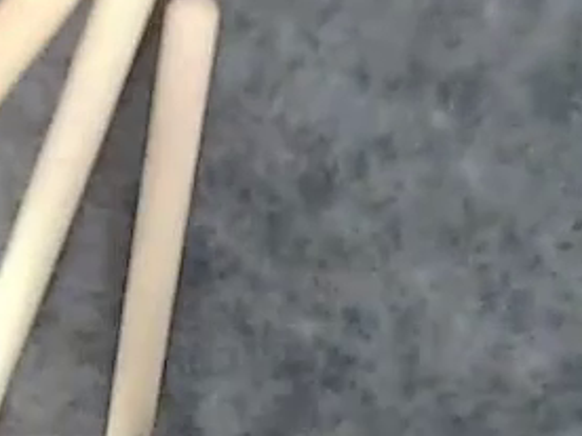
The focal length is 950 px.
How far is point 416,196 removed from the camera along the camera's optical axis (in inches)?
4.40

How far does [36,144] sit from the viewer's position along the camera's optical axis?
108 mm

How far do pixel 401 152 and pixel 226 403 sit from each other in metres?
0.038

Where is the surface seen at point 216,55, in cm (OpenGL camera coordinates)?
(-0.8, 1.8, -10.6)

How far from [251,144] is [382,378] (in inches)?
1.32

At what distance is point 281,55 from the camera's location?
4.20 inches

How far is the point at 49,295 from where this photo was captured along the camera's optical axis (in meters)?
0.114

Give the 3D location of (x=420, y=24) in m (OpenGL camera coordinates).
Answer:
(0.014, 0.020, -0.106)

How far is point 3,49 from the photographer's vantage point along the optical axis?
0.335ft

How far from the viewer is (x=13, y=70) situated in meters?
0.103

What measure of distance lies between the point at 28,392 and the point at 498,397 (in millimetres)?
59

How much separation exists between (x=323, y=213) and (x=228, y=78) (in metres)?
0.019

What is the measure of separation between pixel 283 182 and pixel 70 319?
0.031 metres

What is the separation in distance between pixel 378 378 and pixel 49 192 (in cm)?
4.6

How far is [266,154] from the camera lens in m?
0.110

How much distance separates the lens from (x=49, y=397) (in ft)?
0.385

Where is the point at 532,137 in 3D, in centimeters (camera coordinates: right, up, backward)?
(2.7, 0.9, -11.0)

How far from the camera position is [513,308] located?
116mm
